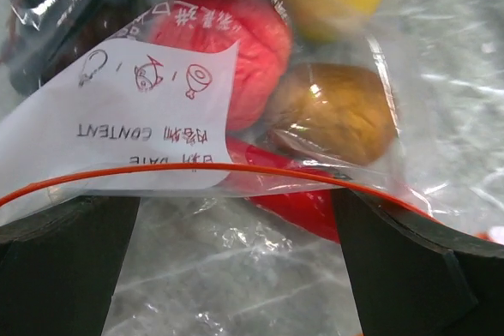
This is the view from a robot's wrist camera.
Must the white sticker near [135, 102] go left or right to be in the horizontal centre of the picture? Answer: Right
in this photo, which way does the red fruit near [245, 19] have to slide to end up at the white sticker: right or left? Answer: Left
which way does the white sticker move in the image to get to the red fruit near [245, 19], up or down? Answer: Up
